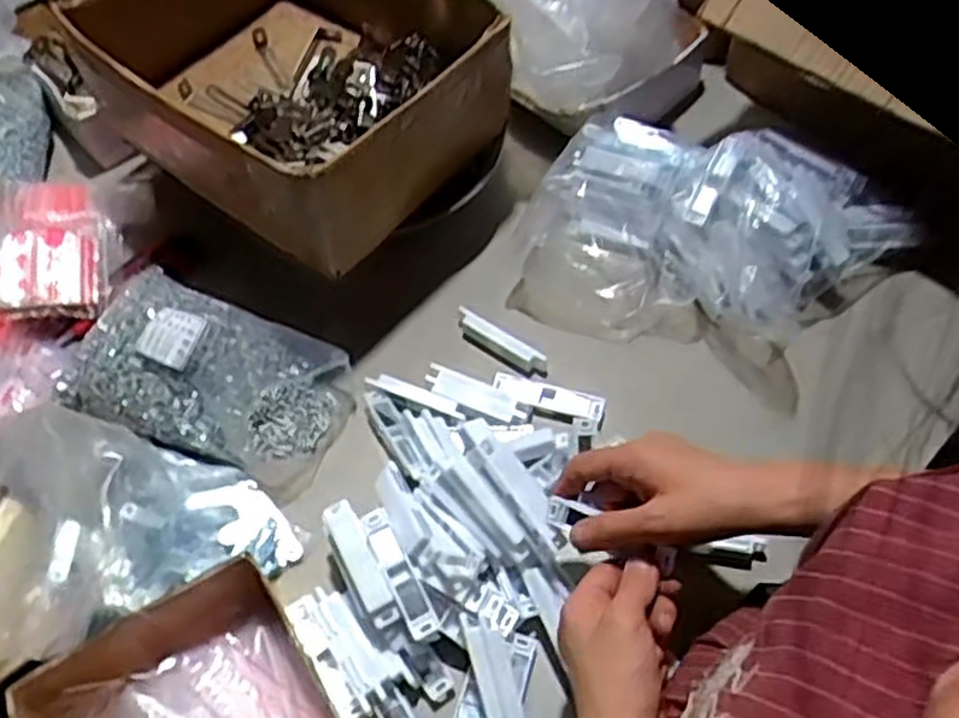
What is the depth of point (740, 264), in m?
0.734
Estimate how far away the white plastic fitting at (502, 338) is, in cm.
74.8
